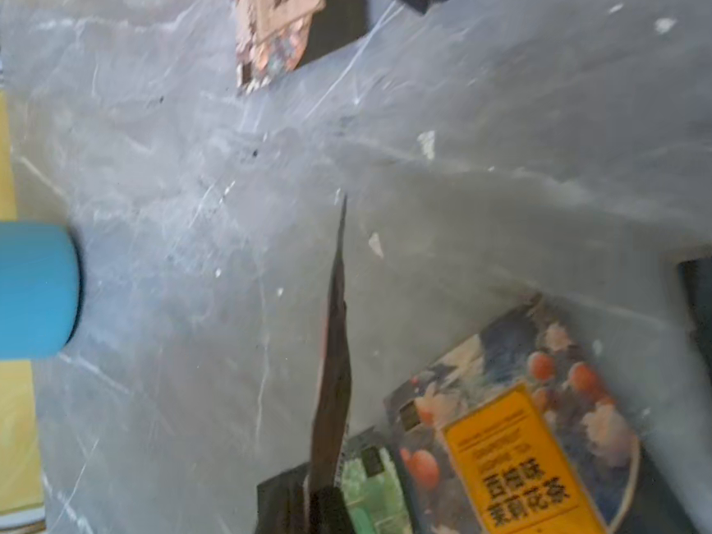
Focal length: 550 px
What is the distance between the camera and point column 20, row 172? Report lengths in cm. 48.4cm
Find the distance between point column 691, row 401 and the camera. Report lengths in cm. 16.3cm
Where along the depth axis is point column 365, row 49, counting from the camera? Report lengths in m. 0.228m
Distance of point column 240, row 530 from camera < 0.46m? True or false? true
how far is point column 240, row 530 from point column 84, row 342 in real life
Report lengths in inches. 7.6in
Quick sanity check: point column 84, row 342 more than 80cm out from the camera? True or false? false
